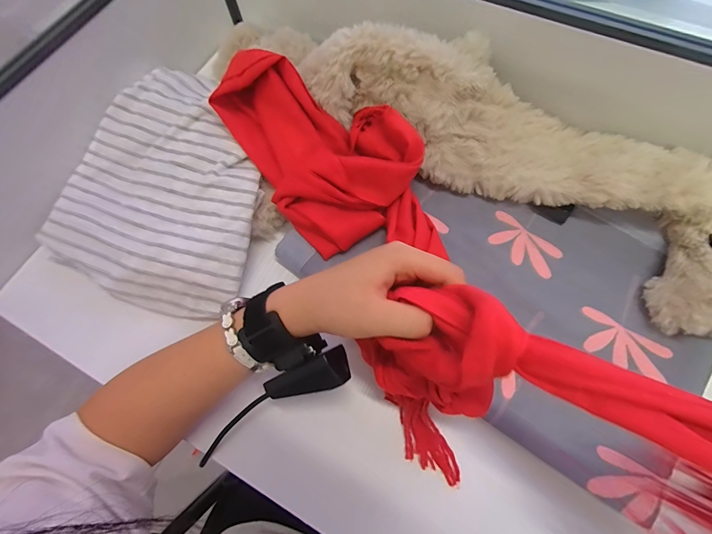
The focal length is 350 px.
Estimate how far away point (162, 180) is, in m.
0.37
